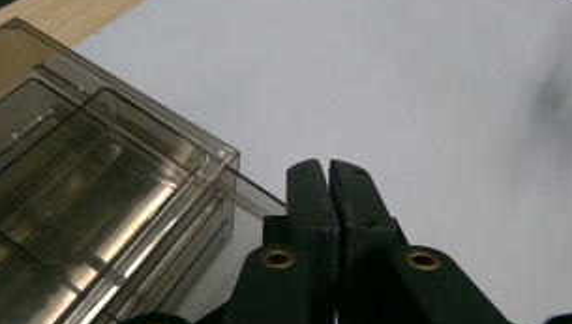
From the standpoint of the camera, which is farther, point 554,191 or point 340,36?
point 340,36

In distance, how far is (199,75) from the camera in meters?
0.33

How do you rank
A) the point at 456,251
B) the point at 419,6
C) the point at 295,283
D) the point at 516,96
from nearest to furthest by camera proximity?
the point at 295,283 < the point at 456,251 < the point at 516,96 < the point at 419,6

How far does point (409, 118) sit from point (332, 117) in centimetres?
6.7

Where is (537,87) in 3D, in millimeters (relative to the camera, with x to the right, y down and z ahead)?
(239, -71, 383)

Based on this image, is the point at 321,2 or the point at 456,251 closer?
the point at 456,251

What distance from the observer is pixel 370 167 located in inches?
12.17

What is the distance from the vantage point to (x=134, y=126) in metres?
0.20

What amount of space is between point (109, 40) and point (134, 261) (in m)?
0.24

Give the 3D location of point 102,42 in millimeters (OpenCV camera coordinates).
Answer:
(-149, -97, 331)

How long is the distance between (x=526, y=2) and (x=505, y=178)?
0.24 metres

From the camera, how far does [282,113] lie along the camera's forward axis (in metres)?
0.32

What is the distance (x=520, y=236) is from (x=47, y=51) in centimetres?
32.7

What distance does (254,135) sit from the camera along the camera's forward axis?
0.31 metres

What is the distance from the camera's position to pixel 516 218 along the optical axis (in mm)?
307

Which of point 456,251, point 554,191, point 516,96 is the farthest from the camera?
point 516,96

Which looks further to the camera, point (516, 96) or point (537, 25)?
point (537, 25)

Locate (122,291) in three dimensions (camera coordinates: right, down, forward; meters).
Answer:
(-0.062, 0.049, 0.153)

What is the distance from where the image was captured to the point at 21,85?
0.22m

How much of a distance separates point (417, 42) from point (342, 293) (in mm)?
357

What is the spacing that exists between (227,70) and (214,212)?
17.1cm

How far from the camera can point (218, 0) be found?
1.233 feet

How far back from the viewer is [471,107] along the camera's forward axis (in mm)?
357
